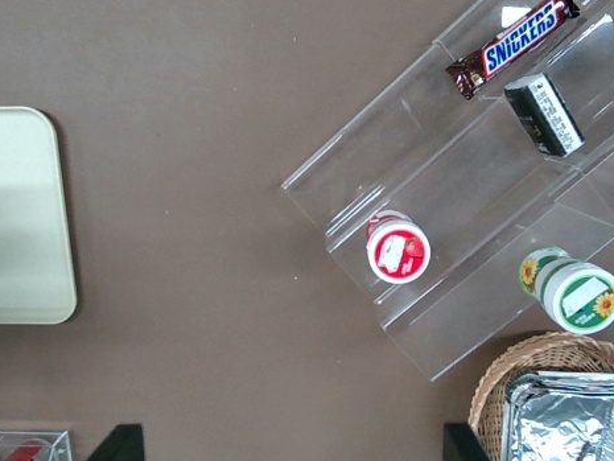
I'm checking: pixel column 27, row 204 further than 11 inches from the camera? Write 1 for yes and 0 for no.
1
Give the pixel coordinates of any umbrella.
I'd need a view that shows the umbrella, and this one doesn't.
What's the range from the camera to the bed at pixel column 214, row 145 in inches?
I don't see the bed anywhere in the frame.
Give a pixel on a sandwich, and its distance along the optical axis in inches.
The camera can't see the sandwich from here.
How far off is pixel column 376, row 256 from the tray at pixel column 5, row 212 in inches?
17.8 inches.
